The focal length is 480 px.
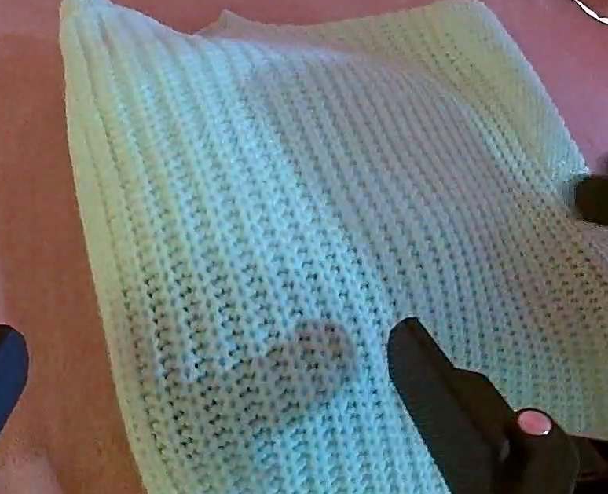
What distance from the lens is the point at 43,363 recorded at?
14.7 cm

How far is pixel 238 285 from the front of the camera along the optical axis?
126 mm

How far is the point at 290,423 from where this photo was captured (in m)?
0.119

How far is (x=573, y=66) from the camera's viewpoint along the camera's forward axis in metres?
0.466

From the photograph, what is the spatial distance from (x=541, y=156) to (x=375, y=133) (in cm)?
9.3

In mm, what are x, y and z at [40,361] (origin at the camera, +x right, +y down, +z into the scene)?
(-89, 43, 147)

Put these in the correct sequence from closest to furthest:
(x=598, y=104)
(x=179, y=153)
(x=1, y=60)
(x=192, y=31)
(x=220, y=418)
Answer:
(x=220, y=418)
(x=179, y=153)
(x=1, y=60)
(x=192, y=31)
(x=598, y=104)

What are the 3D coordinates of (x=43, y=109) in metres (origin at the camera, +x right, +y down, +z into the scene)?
(-0.118, -0.062, 0.192)

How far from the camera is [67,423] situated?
142mm

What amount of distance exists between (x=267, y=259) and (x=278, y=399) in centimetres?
3.8

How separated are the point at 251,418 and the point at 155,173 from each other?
72 millimetres

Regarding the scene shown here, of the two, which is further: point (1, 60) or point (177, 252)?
point (1, 60)

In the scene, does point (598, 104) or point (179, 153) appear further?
point (598, 104)

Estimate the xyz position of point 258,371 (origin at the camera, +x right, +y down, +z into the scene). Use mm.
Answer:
(-11, 32, 119)

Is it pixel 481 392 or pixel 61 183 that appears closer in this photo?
pixel 481 392

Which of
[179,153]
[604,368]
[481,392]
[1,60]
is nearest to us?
[481,392]

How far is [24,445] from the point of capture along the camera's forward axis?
0.434ft

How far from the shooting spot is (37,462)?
13.2cm

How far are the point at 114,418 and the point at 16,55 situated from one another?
185 millimetres

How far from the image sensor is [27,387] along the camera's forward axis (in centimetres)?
14.1

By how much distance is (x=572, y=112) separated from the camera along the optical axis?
40.5 centimetres

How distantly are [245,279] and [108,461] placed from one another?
0.082m

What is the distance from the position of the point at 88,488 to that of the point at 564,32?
2.154ft
